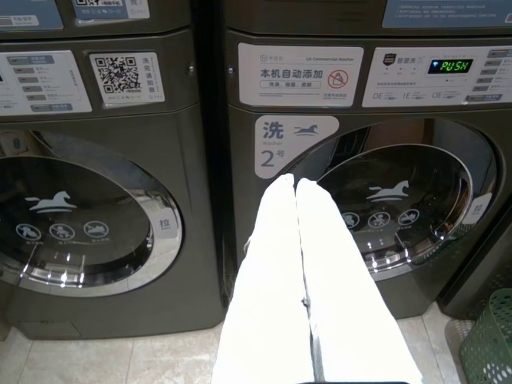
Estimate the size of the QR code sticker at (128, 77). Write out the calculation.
Real size ≈ 9.6 cm
Endpoints: (97, 79), (160, 76)
Size in the image = √((160 - 97)² + (79 - 76)²) = 63 px
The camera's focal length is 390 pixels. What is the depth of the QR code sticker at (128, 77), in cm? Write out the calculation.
Depth = focal length × real size / size in the image = 390 × 9.6 / 63 = 59.4 cm
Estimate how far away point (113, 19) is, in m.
0.543
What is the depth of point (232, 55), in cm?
61.4
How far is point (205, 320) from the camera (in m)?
1.264
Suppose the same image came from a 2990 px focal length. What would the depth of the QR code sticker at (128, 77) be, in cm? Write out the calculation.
Depth = focal length × real size / size in the image = 2990 × 9.6 / 63 = 455.6 cm
